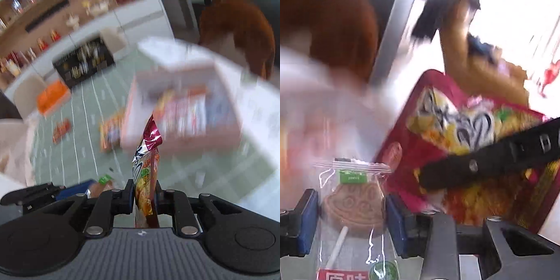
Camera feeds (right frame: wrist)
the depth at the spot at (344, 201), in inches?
5.7 in
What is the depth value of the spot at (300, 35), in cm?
99.3 cm
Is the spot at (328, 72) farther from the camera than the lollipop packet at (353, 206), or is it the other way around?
The spot at (328, 72)
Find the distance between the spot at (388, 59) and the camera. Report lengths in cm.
246.5 cm
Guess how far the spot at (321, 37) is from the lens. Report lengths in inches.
38.1 in
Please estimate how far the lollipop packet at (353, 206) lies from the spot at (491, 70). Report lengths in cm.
192.8 cm
